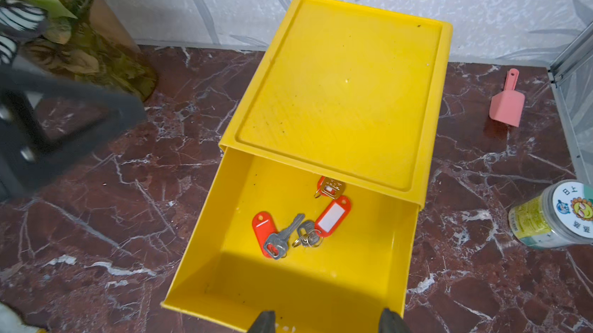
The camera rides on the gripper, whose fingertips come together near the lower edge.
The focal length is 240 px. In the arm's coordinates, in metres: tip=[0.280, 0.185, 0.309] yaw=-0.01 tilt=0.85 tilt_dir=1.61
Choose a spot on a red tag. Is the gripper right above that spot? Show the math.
Red tag: pixel (333, 215)
Where the gripper would land: (336, 302)
Offset right in the image ≈ -0.003 m
Offset up in the image ≈ 0.081 m
Image right, in the arm's axes = (cos(yaw), sin(yaw)) = (cos(-0.01), sin(-0.01)) = (1.000, -0.010)
Image up, in the arm's axes = (-sin(yaw), cos(yaw)) = (0.010, 1.000)
Move = offset right × image right + offset up × image up = -0.003 × (1.000, -0.010) + 0.081 × (0.010, 1.000) = (-0.002, 0.081) m
New position = tip + move = (0.280, 0.185) + (-0.002, 0.081) = (0.278, 0.266) m
Length of the move = √((-0.002)² + 0.081²) = 0.081 m
Lined up (within 0.02 m)? 0.081 ≥ 0.02, so no
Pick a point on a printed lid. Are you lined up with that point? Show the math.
Printed lid: pixel (583, 211)
Where the gripper would land: (336, 302)
Offset right in the image ≈ 0.339 m
Offset up in the image ≈ 0.107 m
Image right, in the arm's axes = (cos(yaw), sin(yaw)) = (cos(-0.01), sin(-0.01)) = (1.000, -0.010)
Image up, in the arm's axes = (-sin(yaw), cos(yaw)) = (0.010, 1.000)
Move = offset right × image right + offset up × image up = 0.339 × (1.000, -0.010) + 0.107 × (0.010, 1.000) = (0.340, 0.104) m
New position = tip + move = (0.280, 0.185) + (0.340, 0.104) = (0.620, 0.289) m
Length of the move = √(0.340² + 0.104²) = 0.356 m
Lined up (within 0.02 m)? 0.356 ≥ 0.02, so no
